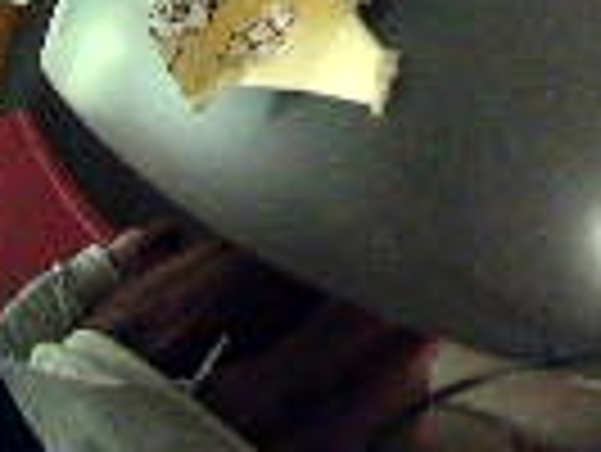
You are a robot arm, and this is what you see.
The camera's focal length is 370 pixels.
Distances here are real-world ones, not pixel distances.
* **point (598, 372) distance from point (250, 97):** 0.422 m
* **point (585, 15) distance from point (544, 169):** 0.135 m
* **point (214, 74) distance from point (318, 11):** 0.091 m
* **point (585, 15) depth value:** 0.192 m
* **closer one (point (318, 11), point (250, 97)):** Point (318, 11)
